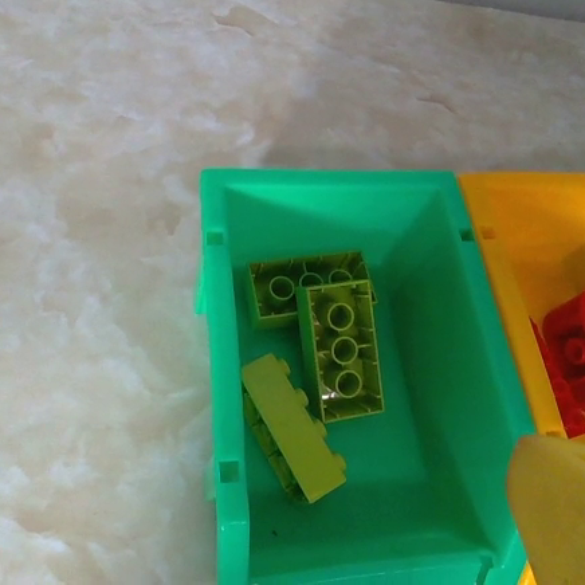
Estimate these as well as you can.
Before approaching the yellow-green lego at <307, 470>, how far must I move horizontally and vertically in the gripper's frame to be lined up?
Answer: 27 mm to the right, then 103 mm down
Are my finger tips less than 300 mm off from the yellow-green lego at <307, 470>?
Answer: yes
